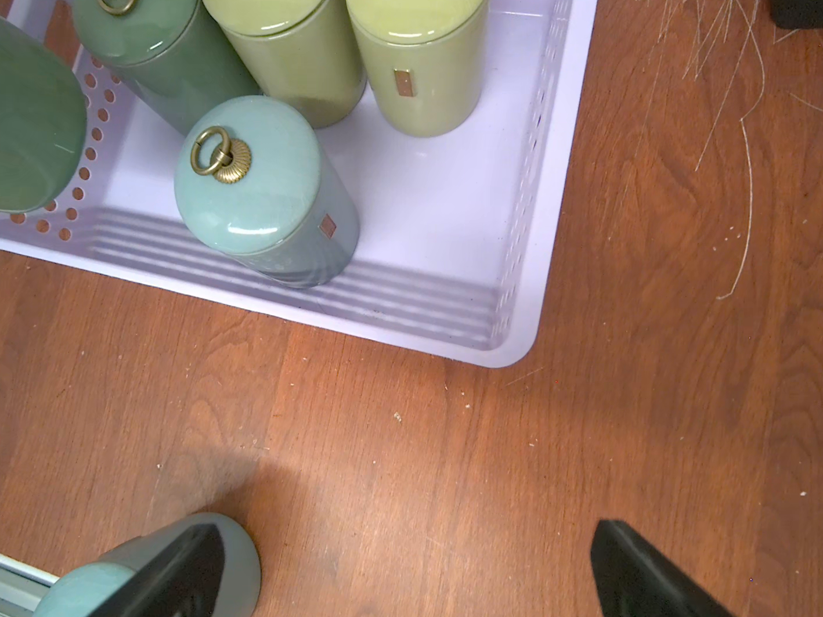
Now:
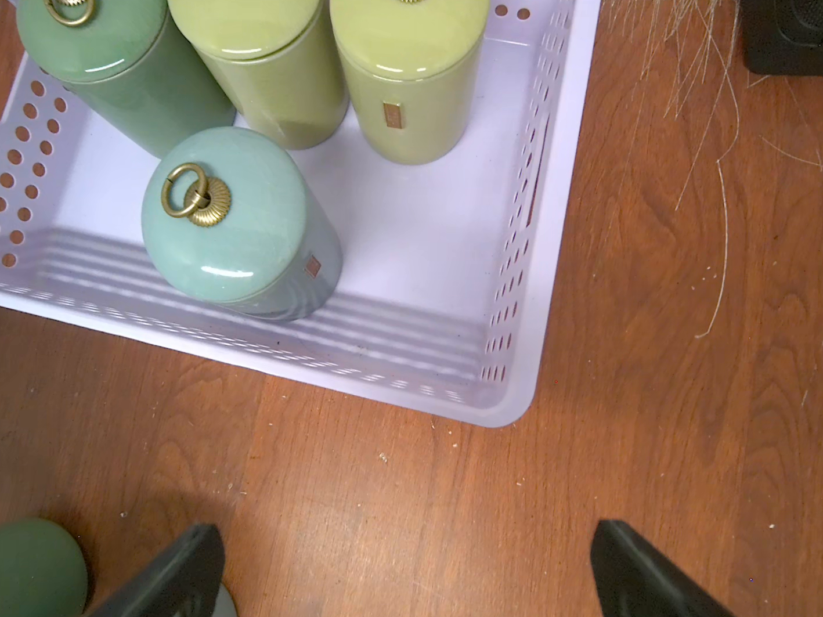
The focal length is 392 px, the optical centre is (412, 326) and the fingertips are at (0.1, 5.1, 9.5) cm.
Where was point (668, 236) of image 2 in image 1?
[687, 197]
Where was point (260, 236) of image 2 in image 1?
[278, 192]
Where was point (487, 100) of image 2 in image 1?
[501, 71]
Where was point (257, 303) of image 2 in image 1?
[278, 263]
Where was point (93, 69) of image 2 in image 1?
[135, 53]
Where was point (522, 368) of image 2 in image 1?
[523, 312]
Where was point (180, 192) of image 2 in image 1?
[206, 153]
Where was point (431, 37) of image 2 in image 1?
[438, 3]
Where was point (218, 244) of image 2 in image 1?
[240, 200]
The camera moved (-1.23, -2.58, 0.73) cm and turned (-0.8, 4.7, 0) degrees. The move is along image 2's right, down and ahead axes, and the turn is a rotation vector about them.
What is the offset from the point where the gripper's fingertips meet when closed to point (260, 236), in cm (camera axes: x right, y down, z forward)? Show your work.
Same point in image 1: (278, 192)
Lens distortion: small
With the camera's turn undone = (278, 192) rotated by (0.8, -4.7, 0) degrees = (240, 181)
Parallax in y = 181 − 236 = -55 px
Pixels from centre = 181 − 326 = -145 px
Depth = (focal length × move down − pixels from centre × move ahead) / parallax = (392 × (-2.58) − (-145) × 0.73) / (-55) = (-1011.36 − (-105.85)) / (-55) = -905.51 / (-55) = 16.5 cm
Right of the camera ≈ -6.4 cm
Down from the camera ≈ -3.5 cm
From the fingertips = (right, down, depth) − fingertips = (-6.4, -3.5, 16.5) − (0.1, 5.1, 9.5) = (-6.5, -8.6, 7.0) cm
Would the fingertips close on that exact spot? no
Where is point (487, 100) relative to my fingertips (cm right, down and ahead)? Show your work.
Same point in image 1: (501, 71)
Lens distortion: small, but non-square pixels can throw off triangulation
Depth ≈ 27.1 cm
Right of the camera ≈ 5.2 cm
Down from the camera ≈ -14.6 cm
From the fingertips = (right, down, depth) − fingertips = (5.2, -14.6, 27.1) − (0.1, 5.1, 9.5) = (5.1, -19.7, 17.6) cm
Would the fingertips close on that exact spot? no
